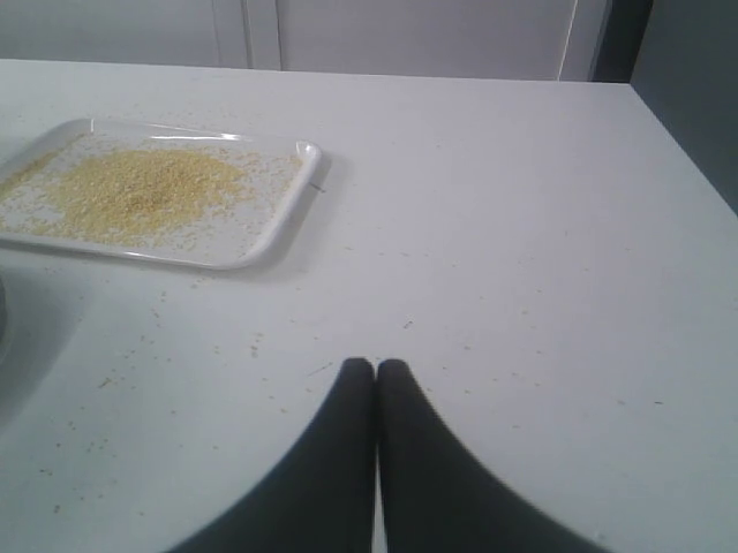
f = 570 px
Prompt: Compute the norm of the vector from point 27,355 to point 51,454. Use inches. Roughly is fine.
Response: 3 in

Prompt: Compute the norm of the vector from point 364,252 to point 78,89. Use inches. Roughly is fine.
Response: 17 in

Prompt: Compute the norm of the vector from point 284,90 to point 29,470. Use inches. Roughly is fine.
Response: 19 in

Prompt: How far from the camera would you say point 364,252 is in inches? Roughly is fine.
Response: Estimated at 16 in.

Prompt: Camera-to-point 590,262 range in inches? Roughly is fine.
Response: It's roughly 16 in from the lens.

